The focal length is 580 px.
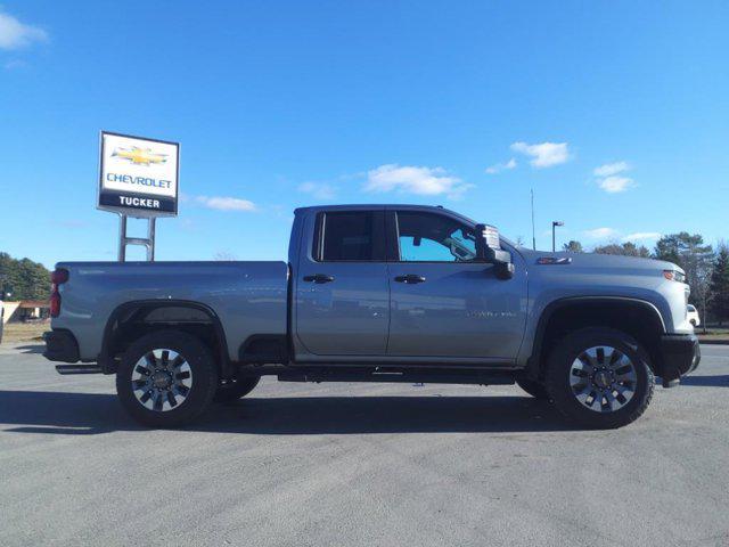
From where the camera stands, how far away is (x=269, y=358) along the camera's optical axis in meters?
5.79

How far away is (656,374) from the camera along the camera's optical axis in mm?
5797

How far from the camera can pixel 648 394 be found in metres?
5.43

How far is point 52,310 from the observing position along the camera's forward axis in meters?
5.79

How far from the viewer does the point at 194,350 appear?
18.7ft

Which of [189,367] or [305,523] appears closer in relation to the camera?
[305,523]

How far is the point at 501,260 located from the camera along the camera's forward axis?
215 inches

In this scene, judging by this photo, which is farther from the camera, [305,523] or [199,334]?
[199,334]

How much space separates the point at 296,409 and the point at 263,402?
71 cm

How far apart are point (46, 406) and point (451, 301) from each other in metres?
5.09

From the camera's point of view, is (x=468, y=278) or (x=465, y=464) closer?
(x=465, y=464)

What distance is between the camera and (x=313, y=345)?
5.76m

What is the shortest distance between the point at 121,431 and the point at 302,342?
194 cm

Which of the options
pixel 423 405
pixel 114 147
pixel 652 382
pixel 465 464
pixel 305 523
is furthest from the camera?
pixel 114 147

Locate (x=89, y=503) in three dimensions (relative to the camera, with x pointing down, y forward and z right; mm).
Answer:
(1457, 3707, -1746)

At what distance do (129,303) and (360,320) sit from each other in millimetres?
2323

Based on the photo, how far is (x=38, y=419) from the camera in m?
6.22

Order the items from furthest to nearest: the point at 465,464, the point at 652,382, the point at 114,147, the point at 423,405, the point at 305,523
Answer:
the point at 114,147, the point at 423,405, the point at 652,382, the point at 465,464, the point at 305,523

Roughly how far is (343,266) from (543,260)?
1.95 meters

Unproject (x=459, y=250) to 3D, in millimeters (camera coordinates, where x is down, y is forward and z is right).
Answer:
(-232, 5812, 947)

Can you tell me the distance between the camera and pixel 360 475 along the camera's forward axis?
421 cm

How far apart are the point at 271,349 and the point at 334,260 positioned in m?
1.08

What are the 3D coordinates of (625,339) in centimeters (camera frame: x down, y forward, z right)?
(62, 554, 248)
